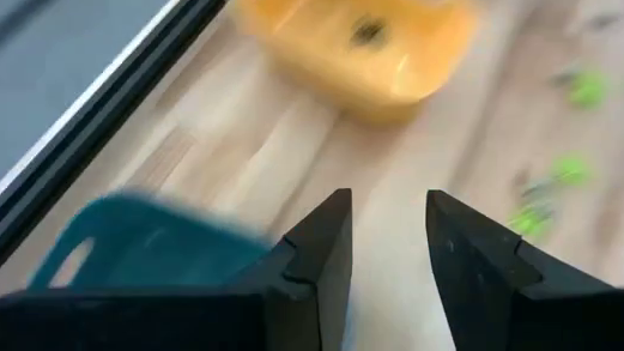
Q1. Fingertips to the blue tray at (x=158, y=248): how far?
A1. About 0.201 m.

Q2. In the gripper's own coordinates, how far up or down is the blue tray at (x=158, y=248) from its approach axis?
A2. Down 0.096 m.

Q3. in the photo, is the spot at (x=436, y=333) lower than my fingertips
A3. Yes.

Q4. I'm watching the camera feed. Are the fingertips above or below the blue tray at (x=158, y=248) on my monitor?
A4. Above.

